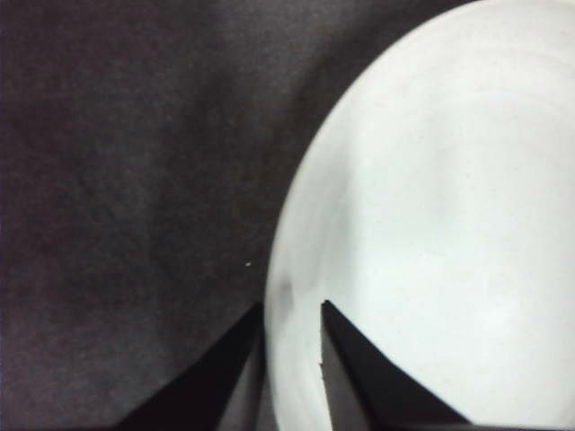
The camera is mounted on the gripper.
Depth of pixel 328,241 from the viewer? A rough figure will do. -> 127 mm.
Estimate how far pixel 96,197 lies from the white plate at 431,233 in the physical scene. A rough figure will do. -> 109 mm.
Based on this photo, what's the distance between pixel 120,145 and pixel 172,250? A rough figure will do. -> 36 mm.
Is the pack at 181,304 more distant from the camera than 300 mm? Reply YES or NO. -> Pack not found.
